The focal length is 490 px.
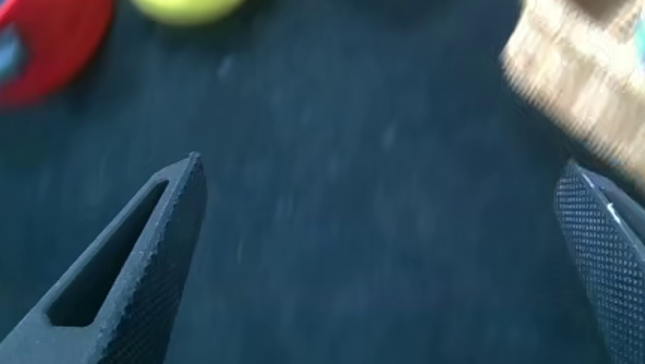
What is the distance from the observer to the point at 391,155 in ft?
0.902

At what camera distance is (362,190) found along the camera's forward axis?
27.3 cm

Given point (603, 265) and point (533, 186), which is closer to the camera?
point (603, 265)

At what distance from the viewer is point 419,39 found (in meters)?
0.290

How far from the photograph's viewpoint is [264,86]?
0.306m

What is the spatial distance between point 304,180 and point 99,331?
20.9 cm

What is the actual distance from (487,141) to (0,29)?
10.98 inches

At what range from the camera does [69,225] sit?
0.311 meters

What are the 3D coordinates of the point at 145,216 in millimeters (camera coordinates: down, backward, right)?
(7, -102, -36)

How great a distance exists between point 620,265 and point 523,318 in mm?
158

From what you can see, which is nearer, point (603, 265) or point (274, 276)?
point (603, 265)

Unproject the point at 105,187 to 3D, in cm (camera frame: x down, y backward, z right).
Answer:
(0.4, -31.2, -13.7)

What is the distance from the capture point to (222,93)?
312 millimetres

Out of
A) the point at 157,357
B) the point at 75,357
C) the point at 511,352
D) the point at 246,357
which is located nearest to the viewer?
the point at 75,357

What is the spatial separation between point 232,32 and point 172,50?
0.140 feet

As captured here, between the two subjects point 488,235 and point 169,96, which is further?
point 169,96

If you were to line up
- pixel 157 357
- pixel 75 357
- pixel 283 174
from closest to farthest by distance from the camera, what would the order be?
pixel 75 357, pixel 157 357, pixel 283 174

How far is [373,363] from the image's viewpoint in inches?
9.74

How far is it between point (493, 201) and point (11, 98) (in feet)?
1.024

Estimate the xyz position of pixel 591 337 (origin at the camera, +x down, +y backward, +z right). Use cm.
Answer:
(7.5, -22.6, 13.0)

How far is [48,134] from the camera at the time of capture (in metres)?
0.333

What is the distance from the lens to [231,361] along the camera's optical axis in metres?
0.265

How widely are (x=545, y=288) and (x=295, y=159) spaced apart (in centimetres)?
15.3
